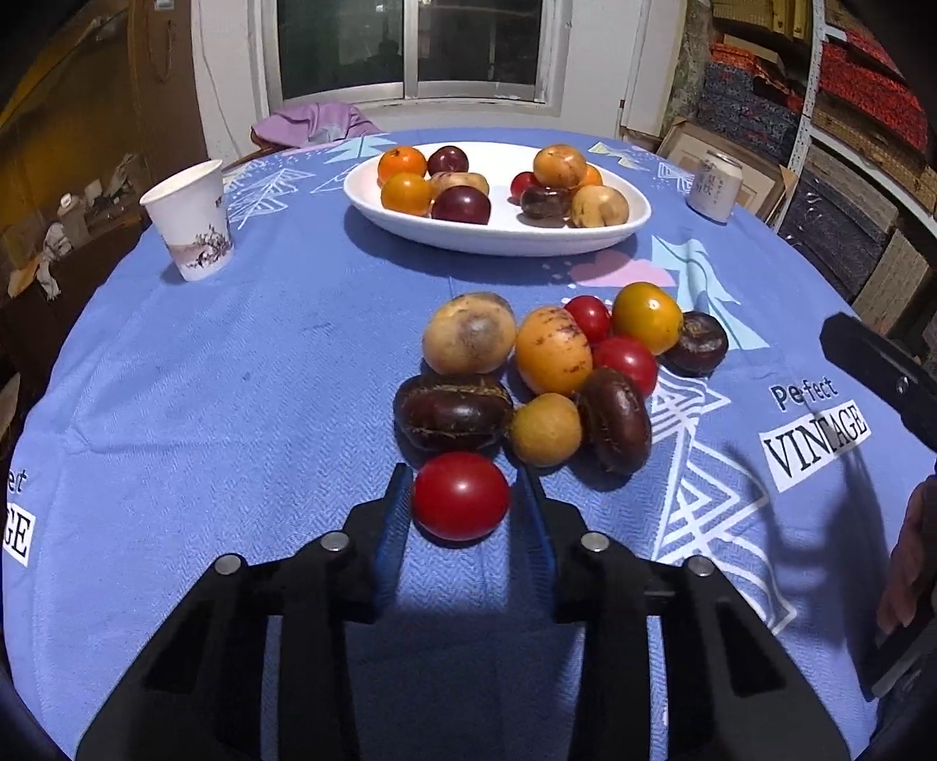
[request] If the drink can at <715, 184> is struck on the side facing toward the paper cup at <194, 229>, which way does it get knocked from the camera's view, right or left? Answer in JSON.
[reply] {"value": "right"}
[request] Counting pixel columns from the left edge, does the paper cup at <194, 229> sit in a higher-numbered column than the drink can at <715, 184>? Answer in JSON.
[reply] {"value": "no"}
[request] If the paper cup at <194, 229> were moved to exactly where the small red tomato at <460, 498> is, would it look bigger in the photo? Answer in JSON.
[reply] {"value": "yes"}
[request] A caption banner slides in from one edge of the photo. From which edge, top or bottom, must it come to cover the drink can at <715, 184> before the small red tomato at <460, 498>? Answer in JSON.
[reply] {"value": "top"}
